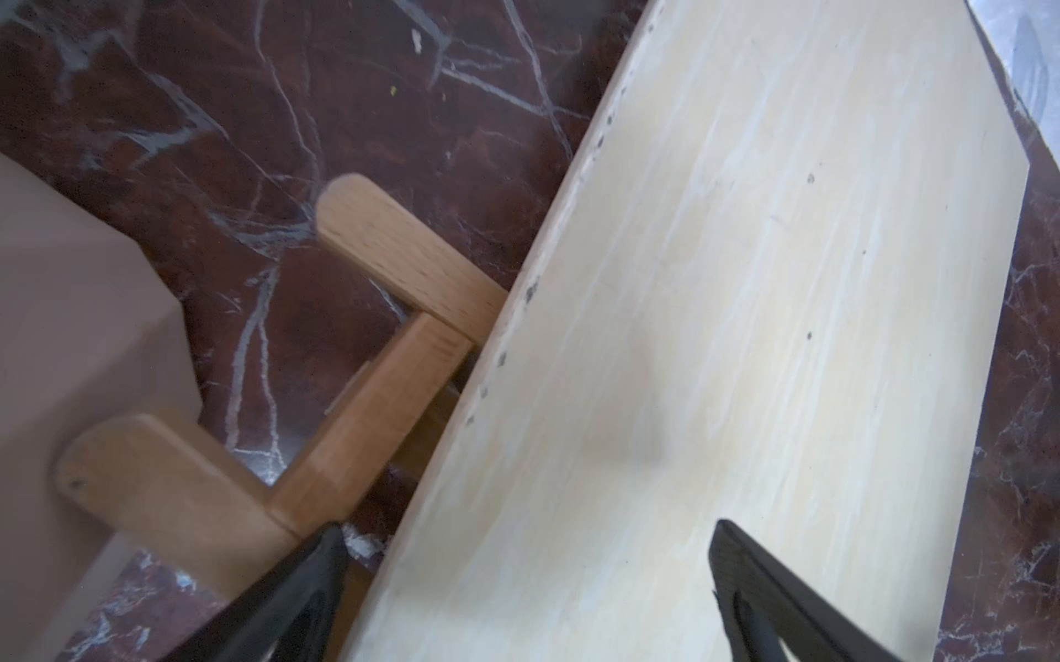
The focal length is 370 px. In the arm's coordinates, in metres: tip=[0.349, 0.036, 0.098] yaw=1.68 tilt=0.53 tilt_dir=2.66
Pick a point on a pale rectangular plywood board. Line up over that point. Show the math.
Pale rectangular plywood board: at (734, 359)
Spot straight below the gripper: (522, 529)
Offset right in the picture ≈ 0.084 m
Offset up in the picture ≈ 0.038 m
Picture right, in the arm's axes = (cos(yaw), sin(yaw)) = (cos(1.68), sin(1.68)) = (-0.109, 0.994)
Picture up, in the arm's axes = (-sin(yaw), cos(yaw)) = (-0.994, -0.109)
Move = offset right × picture right + offset up × picture up = 0.084 × (-0.109, 0.994) + 0.038 × (-0.994, -0.109) = (-0.047, 0.079) m
Target = tip + move = (0.349, 0.036) + (-0.047, 0.079) = (0.302, 0.115) m
Distance to move = √((-0.047)² + 0.079²) = 0.092 m
Lined up before the move (within 0.02 m)? 0.092 ≥ 0.02, so no
